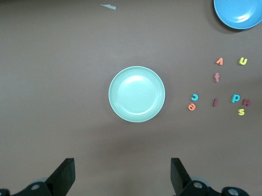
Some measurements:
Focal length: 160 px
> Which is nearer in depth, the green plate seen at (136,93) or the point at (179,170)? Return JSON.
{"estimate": "point at (179,170)"}
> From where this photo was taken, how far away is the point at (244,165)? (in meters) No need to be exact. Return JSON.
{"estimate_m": 0.62}
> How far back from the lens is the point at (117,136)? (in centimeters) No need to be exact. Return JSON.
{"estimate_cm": 61}
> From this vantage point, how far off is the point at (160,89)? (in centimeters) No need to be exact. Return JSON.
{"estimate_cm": 57}
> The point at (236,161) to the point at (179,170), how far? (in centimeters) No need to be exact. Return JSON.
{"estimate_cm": 65}
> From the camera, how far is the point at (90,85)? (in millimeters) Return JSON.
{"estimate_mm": 590}
